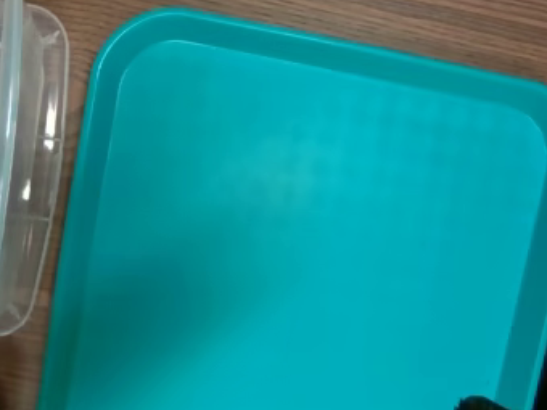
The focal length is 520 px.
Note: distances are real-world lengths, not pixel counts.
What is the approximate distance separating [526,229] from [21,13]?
319 millimetres

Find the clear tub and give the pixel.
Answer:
[2,182]

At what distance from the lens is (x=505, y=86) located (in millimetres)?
339

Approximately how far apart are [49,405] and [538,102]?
350mm

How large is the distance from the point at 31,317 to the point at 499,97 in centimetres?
31.7

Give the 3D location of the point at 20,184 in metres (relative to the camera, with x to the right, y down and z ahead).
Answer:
(-0.145, -0.012, 0.285)

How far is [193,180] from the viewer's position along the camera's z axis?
1.027 ft

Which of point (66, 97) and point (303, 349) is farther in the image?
point (303, 349)

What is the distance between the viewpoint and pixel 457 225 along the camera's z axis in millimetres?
349

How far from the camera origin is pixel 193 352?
31.6 centimetres

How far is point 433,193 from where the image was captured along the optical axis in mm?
344

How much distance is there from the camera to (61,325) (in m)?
0.29

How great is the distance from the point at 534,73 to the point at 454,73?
0.06 meters

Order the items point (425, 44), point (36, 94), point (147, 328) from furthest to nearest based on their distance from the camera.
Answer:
point (425, 44) > point (147, 328) > point (36, 94)

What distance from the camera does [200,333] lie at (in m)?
0.32

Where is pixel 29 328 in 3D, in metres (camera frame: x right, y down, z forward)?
(-0.147, 0.075, 0.296)

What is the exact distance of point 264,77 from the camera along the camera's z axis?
319mm

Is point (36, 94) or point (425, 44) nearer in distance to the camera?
point (36, 94)
